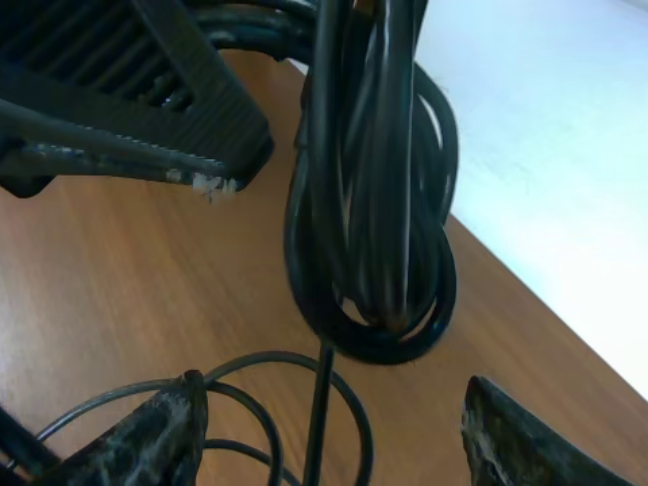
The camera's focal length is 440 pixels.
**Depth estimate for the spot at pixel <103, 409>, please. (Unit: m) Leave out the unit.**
0.444

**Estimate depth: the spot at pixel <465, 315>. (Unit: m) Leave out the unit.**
0.587

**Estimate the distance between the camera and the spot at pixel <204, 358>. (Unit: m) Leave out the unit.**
0.495

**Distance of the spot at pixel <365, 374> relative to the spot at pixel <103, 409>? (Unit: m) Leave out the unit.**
0.276

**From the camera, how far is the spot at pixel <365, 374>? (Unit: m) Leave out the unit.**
0.508

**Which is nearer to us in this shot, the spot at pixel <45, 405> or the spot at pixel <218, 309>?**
spot at pixel <45, 405>

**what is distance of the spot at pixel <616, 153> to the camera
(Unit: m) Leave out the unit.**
0.475

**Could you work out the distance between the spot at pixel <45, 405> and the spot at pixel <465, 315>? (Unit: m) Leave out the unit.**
0.493

